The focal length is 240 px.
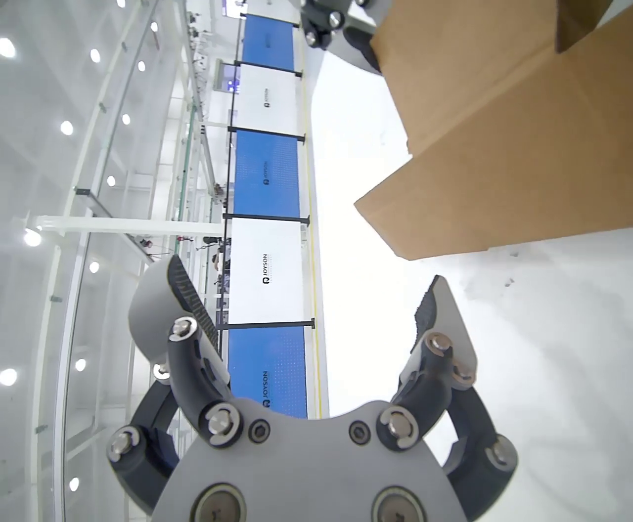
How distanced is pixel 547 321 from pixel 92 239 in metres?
5.02

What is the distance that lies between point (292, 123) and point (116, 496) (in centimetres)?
723.7

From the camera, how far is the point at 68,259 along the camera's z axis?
10.375 feet

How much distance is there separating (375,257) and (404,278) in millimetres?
74

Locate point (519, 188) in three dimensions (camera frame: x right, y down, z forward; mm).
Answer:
(110, -41, 117)

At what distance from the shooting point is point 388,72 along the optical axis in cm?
15.4

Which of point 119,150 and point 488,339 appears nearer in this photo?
point 488,339

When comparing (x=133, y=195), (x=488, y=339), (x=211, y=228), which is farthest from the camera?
(x=133, y=195)

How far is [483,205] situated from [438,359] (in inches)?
4.39

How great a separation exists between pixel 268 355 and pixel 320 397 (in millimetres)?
706

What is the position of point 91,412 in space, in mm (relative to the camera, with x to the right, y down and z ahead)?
(-3743, 2516, 3785)

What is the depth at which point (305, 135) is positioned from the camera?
11.309ft

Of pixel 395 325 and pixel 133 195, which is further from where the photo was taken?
pixel 133 195

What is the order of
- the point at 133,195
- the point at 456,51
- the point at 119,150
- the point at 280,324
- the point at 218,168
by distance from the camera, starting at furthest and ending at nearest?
1. the point at 218,168
2. the point at 133,195
3. the point at 119,150
4. the point at 280,324
5. the point at 456,51

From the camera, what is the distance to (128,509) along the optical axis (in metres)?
3.91

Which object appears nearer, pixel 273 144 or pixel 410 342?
pixel 410 342

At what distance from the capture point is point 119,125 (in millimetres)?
4415

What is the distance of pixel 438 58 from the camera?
0.13 meters

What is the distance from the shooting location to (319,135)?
622 mm

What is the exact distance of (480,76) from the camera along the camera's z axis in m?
0.11

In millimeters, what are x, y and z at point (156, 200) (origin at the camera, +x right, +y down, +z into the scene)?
(-3641, -1590, 5553)

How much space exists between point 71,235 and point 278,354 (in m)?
3.39

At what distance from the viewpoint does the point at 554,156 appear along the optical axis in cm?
9.5
